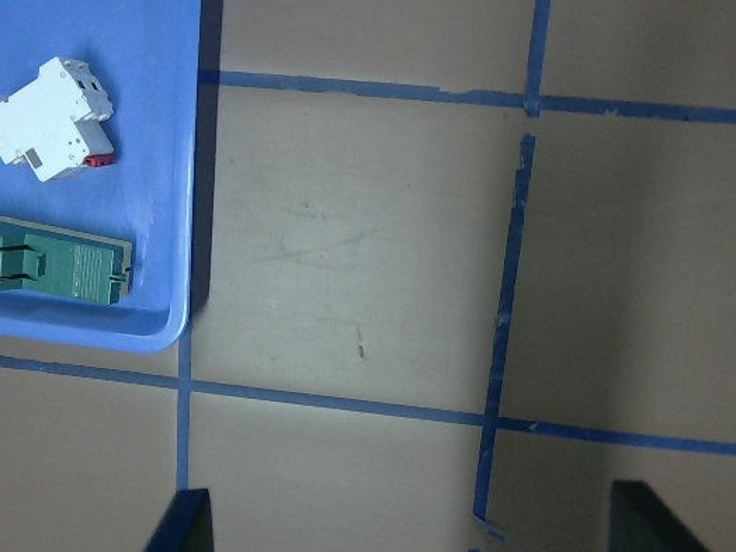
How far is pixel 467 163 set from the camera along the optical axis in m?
0.458

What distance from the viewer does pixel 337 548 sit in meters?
0.538

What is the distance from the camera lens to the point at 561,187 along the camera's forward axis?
0.455 m

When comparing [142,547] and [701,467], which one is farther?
[142,547]

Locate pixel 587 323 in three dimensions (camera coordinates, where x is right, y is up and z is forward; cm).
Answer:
(15.9, -3.4, 47.5)

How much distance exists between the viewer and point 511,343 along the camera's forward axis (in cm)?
48.4

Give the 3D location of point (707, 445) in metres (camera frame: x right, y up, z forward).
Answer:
(0.250, -0.125, 0.487)

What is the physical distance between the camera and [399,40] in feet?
1.456

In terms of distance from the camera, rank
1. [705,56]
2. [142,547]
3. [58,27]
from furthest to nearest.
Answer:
[142,547] > [58,27] > [705,56]

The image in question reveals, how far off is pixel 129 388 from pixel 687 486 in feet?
1.437

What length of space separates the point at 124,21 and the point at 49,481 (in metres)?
0.380

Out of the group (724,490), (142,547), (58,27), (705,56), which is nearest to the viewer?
(705,56)

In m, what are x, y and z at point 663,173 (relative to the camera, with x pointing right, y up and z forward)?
(0.201, 0.070, 0.446)

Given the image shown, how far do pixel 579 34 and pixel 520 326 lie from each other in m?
0.205

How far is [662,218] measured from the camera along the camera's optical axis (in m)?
0.453

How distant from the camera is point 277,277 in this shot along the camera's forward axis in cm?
49.0

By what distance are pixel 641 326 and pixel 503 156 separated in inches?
6.20

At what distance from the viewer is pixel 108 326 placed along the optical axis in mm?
488

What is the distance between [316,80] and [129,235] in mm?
183

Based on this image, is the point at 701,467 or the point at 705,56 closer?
the point at 705,56

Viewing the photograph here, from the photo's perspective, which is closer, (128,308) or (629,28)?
(629,28)

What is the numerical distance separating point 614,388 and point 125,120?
40.9 cm

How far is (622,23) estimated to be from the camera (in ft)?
1.404
